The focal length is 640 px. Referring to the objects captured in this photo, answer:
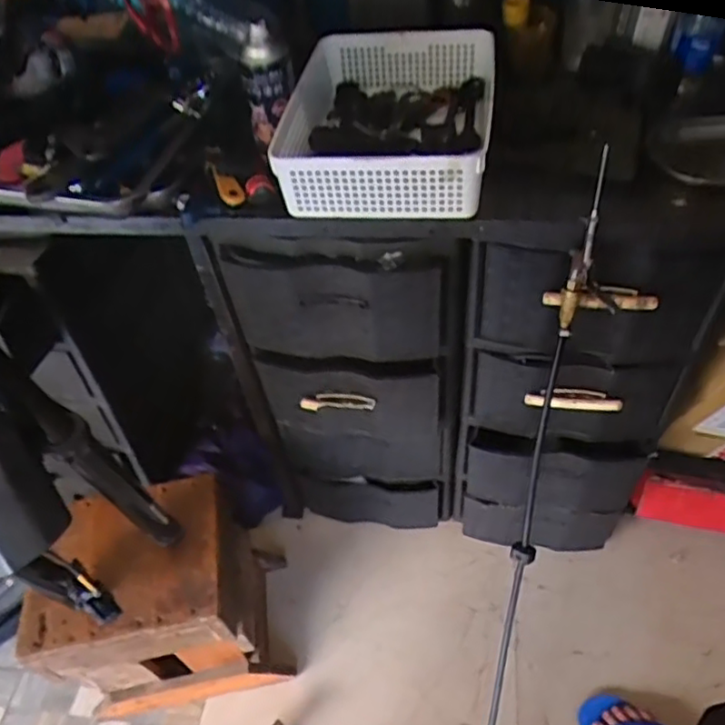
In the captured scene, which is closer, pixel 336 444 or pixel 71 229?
pixel 71 229

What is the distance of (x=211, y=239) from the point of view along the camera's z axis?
0.846 m

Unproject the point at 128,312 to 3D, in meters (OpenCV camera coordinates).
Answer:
(-0.489, -0.103, 1.328)

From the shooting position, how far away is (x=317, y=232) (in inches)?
31.43

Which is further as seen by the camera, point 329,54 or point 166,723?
point 166,723

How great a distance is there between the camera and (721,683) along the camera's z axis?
1.199m

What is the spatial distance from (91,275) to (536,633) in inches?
44.88

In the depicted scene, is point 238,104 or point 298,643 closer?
point 238,104

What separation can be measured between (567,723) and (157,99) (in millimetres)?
1271

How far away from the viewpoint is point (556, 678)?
123.3 cm

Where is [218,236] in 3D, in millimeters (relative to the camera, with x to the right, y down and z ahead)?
(-188, -164, 831)

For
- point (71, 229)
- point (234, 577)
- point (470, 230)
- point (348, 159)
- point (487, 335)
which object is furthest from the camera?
point (234, 577)

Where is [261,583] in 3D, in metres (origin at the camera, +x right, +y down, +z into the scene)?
(-0.214, 0.468, 1.343)

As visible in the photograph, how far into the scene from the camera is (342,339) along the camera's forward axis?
0.937m

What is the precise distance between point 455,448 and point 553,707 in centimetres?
52.7

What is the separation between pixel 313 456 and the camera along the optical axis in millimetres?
1267

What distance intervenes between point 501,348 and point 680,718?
81.8 centimetres

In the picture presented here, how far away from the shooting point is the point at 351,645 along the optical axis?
4.291 feet

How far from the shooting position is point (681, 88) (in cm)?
93.1

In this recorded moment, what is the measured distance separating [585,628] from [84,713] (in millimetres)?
1002

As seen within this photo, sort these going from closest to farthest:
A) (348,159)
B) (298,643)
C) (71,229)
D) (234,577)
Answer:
(348,159) < (71,229) < (234,577) < (298,643)

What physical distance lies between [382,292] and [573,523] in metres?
0.690

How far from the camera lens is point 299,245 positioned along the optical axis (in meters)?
0.821
